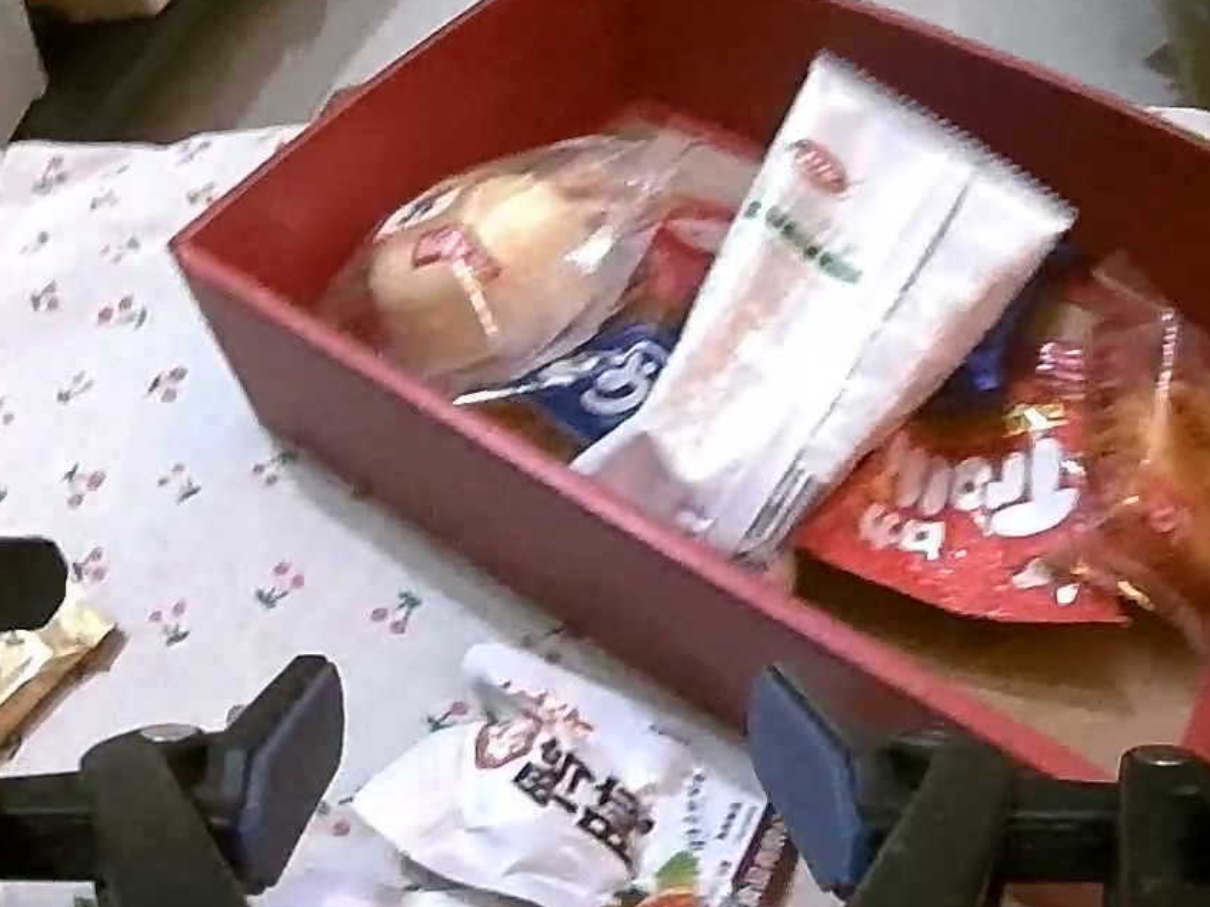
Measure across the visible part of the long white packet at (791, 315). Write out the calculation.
Actual size ≈ 5.8 cm
Opposite edges: (711, 267), (928, 396)
Apparent size = √((928 − 711)² + (396 − 267)²) = 252 px
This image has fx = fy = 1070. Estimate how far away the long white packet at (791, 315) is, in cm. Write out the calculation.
Depth = focal length × actual size / apparent size = 1070 × 5.8 / 252 = 24.6 cm
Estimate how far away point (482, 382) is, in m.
0.266
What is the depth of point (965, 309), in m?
0.236
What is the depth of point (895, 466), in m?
0.254
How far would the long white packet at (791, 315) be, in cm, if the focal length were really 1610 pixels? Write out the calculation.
Depth = focal length × actual size / apparent size = 1610 × 5.8 / 252 = 37.1 cm
